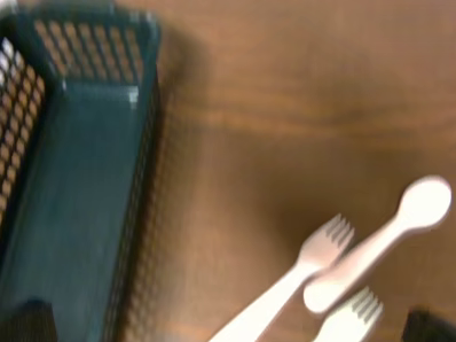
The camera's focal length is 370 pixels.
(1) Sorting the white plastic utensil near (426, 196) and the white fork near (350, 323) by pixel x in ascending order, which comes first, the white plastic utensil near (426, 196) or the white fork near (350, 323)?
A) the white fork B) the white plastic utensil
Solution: A
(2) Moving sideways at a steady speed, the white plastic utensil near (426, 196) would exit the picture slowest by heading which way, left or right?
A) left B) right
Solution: A
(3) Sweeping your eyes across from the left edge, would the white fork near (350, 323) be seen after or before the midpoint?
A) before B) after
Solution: B
